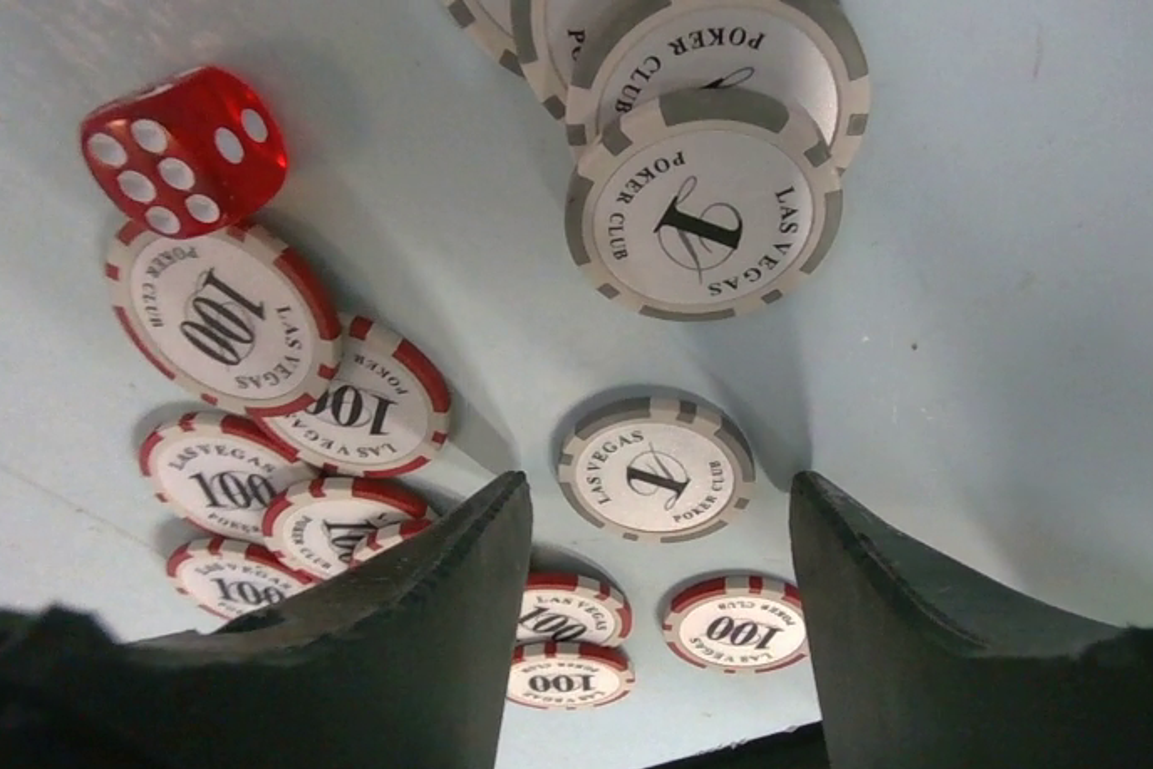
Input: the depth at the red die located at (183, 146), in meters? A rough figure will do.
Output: It's 0.09m away.
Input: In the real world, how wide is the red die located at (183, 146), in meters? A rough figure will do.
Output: Probably around 0.02m.
